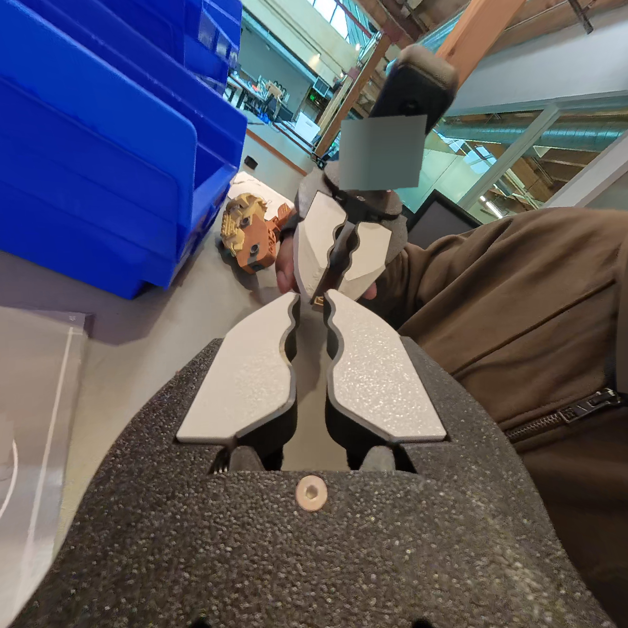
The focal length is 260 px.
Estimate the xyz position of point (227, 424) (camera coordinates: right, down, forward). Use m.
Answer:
(-0.022, 0.028, 0.066)

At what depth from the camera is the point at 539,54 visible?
2.766 meters

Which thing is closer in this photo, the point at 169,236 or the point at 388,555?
the point at 388,555

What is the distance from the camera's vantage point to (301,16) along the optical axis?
4808mm

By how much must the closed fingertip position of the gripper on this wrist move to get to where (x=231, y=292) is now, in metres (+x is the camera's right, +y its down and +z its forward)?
(-0.084, -0.012, 0.126)

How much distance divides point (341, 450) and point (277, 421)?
16.6 cm

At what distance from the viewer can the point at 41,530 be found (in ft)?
0.291

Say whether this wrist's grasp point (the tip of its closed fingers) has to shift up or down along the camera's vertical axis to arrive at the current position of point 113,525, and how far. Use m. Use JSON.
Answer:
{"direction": "down", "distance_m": 0.049}

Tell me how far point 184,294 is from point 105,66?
0.492 feet

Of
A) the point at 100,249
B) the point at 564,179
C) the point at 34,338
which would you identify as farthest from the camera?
the point at 564,179

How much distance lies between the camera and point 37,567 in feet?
0.265

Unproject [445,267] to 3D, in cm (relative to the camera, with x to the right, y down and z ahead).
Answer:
(20.3, -7.1, 40.6)

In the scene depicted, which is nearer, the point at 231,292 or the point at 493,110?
the point at 231,292

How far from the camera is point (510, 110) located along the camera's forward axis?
2895 mm

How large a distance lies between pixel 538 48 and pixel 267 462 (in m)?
4.645

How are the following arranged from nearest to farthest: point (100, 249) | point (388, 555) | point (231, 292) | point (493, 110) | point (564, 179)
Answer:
point (388, 555), point (100, 249), point (231, 292), point (493, 110), point (564, 179)

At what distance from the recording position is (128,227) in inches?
5.97

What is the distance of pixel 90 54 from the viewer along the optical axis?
0.105 m

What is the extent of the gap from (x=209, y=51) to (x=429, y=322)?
1.479 ft

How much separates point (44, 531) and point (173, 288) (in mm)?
169

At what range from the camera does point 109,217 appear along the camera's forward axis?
147 mm

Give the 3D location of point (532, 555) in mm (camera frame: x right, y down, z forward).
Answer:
(37, 41, 45)

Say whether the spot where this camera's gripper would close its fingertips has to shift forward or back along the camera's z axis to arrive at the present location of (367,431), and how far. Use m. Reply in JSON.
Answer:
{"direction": "back", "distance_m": 0.079}

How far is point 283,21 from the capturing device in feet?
15.931

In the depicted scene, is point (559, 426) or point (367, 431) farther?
point (559, 426)

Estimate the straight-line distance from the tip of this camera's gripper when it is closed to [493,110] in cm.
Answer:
439.2

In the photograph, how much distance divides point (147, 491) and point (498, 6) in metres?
2.064
